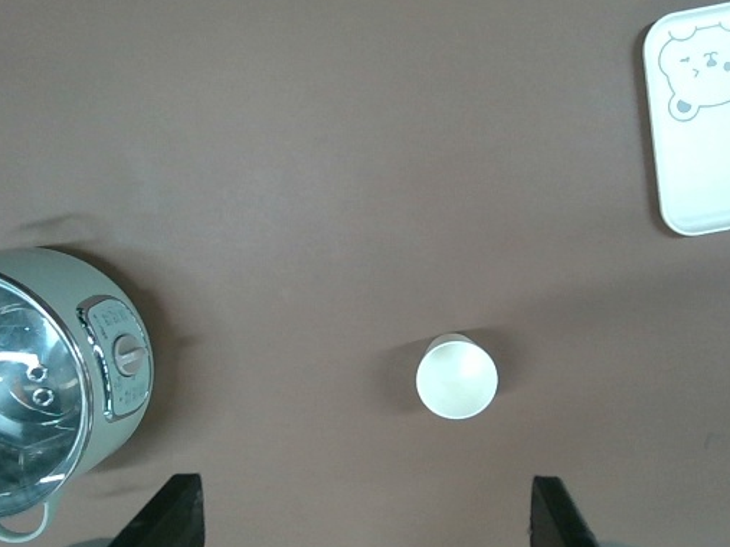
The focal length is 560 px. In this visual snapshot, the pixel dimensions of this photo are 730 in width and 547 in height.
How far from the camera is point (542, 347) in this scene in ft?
1.954

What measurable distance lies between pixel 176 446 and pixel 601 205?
0.544 m

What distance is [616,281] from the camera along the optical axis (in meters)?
0.580

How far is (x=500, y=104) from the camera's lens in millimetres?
573

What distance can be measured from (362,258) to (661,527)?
0.459 metres

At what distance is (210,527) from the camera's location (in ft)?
2.156

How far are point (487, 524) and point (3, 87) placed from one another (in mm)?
715

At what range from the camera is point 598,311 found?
0.585 m

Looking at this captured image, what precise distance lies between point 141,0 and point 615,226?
54.5 cm

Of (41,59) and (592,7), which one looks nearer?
(592,7)

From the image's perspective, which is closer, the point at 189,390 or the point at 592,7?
the point at 592,7

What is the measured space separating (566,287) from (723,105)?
0.241 meters

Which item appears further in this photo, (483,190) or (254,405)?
(254,405)

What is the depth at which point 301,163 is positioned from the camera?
1.968ft

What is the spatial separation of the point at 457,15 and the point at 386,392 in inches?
15.87

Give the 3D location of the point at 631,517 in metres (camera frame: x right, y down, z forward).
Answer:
(0.304, 0.279, 0.605)

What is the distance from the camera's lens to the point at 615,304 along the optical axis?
22.93 inches

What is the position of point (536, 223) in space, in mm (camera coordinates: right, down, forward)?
(181, -52, 582)

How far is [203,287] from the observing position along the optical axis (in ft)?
2.051

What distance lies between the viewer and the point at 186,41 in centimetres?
59.8

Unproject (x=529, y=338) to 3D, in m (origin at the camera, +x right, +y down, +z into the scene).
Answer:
(0.179, 0.071, 0.596)
